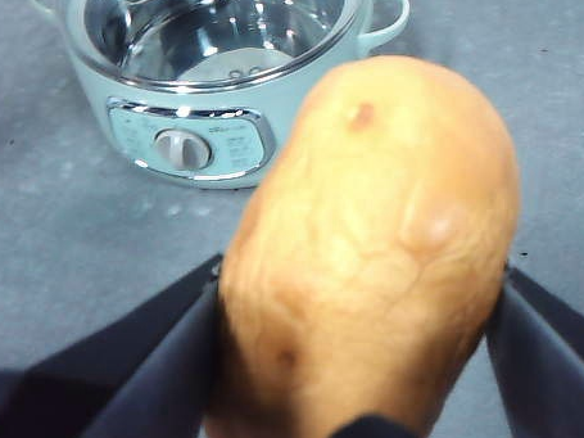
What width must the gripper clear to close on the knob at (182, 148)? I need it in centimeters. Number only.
3.8

